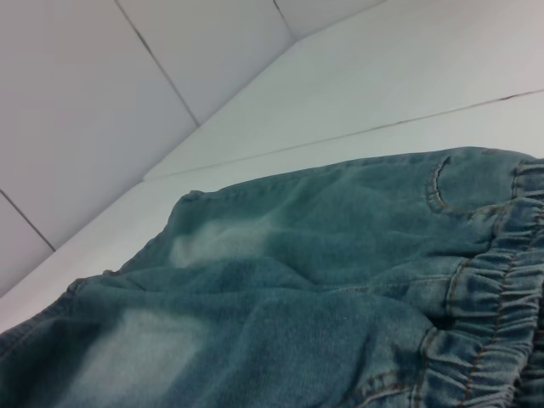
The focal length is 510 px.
**What's the range from the camera to the gathered waistband located at [501, 289]?**
0.241 m.

**What is the depth value of the spot at [400, 59]?**
0.732 m.

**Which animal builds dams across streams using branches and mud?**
The beaver

**between the spot at [19, 198] and the spot at [82, 325] which is further from camera**
The spot at [19, 198].

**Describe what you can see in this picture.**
A pair of faded blue denim bottoms with a gathered elastic waistband lies on a white surface, with pale panels separated by dark seams behind it.

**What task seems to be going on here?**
It looks like a garment laid on a flat surface is about to be handled, perhaps to be folded.

